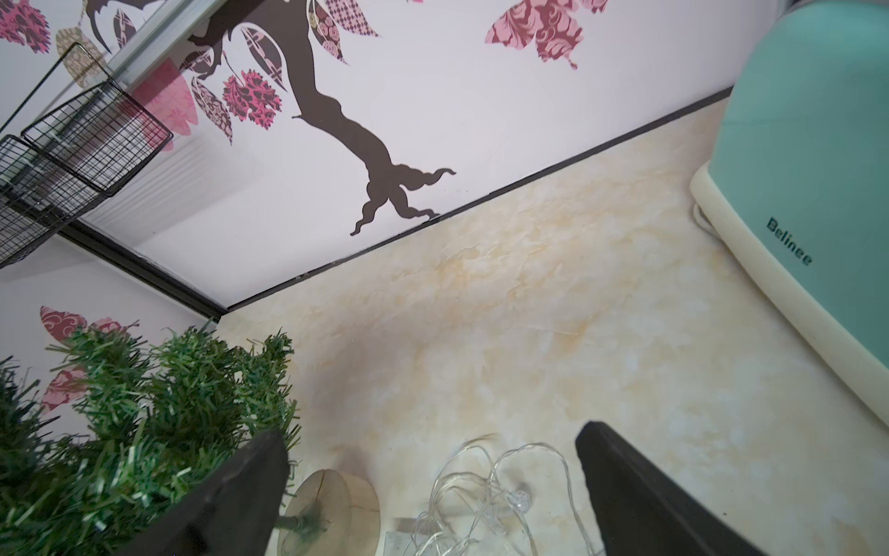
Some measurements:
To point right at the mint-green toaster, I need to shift 10.8 inches to the right and 1.3 inches up.
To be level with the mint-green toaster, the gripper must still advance 7.1 inches.
